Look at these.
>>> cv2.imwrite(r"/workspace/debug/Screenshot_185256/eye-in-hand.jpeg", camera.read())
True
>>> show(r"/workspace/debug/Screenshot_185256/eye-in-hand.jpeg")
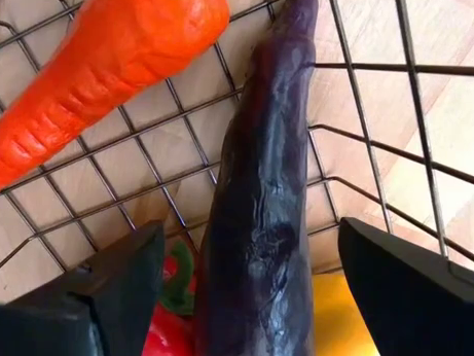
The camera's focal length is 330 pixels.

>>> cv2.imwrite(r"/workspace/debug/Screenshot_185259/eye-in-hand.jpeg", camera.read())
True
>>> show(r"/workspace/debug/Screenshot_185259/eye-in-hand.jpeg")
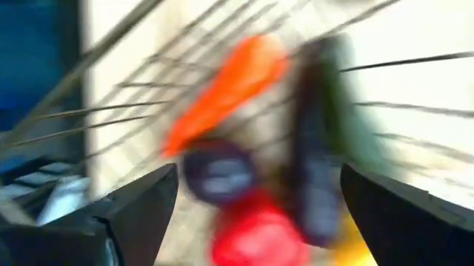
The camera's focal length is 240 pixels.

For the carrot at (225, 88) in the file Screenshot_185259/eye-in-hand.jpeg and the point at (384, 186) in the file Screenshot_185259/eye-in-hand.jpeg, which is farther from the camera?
Given the carrot at (225, 88) in the file Screenshot_185259/eye-in-hand.jpeg and the point at (384, 186) in the file Screenshot_185259/eye-in-hand.jpeg, the farther one from the lens is the carrot at (225, 88) in the file Screenshot_185259/eye-in-hand.jpeg.
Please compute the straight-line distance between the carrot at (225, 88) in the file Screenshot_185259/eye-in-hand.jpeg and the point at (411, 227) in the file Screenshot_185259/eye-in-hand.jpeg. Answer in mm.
The 3D distance between the carrot at (225, 88) in the file Screenshot_185259/eye-in-hand.jpeg and the point at (411, 227) in the file Screenshot_185259/eye-in-hand.jpeg comes to 145 mm.
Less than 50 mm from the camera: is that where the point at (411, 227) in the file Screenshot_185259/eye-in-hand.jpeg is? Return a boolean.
False
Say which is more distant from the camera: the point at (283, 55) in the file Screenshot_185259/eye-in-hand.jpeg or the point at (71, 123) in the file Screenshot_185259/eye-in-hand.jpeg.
In terms of distance to the camera, between the point at (283, 55) in the file Screenshot_185259/eye-in-hand.jpeg and the point at (71, 123) in the file Screenshot_185259/eye-in-hand.jpeg the larger belongs to the point at (71, 123) in the file Screenshot_185259/eye-in-hand.jpeg.
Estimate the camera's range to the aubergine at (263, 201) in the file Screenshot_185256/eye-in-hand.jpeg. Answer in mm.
The estimated depth of the aubergine at (263, 201) in the file Screenshot_185256/eye-in-hand.jpeg from the camera is 113 mm.
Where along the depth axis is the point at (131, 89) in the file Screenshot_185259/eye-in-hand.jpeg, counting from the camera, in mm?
From the look of it, the point at (131, 89) in the file Screenshot_185259/eye-in-hand.jpeg is 235 mm from the camera.
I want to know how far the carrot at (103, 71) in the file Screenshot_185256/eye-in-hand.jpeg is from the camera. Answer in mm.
The distance from the camera to the carrot at (103, 71) in the file Screenshot_185256/eye-in-hand.jpeg comes out to 110 mm.
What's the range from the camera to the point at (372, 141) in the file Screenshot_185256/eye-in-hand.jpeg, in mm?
Looking through the camera, the point at (372, 141) in the file Screenshot_185256/eye-in-hand.jpeg is about 160 mm away.
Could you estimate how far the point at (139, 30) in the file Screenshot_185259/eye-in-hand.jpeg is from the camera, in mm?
The distance from the camera to the point at (139, 30) in the file Screenshot_185259/eye-in-hand.jpeg is 217 mm.
